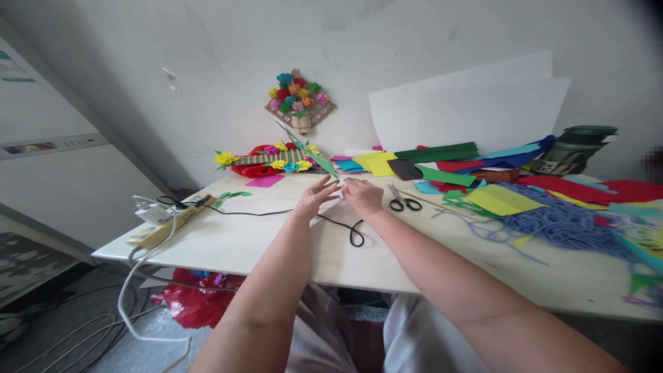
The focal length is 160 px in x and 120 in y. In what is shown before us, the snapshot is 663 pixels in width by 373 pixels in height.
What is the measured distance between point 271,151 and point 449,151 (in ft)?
2.250

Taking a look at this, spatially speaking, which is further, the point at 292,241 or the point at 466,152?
the point at 466,152

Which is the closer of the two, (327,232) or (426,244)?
(426,244)

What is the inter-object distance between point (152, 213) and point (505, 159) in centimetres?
92.2

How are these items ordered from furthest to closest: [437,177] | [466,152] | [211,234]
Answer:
[466,152] > [437,177] > [211,234]

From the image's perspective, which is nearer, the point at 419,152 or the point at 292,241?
the point at 292,241

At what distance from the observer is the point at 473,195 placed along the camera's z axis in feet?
1.331

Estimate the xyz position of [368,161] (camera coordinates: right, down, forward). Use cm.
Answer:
(16.8, -12.2, 64.7)

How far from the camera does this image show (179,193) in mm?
1275

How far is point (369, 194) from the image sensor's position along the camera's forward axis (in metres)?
0.308

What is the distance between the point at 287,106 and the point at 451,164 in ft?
2.175

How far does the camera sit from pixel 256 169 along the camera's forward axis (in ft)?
2.153

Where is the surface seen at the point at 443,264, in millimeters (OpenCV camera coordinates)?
(146, 132, 201)

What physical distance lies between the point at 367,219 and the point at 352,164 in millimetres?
393

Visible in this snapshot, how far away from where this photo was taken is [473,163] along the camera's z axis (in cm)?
51.3

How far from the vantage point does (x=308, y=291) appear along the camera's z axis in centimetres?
39.7

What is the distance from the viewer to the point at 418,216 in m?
0.369

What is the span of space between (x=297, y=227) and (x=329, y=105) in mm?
667

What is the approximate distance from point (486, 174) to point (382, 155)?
330mm

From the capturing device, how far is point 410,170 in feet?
1.886

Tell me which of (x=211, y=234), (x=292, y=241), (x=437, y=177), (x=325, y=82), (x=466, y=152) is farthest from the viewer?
(x=325, y=82)

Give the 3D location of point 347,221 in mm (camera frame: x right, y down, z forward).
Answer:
(49, 109, 369)

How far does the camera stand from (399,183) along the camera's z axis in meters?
0.514
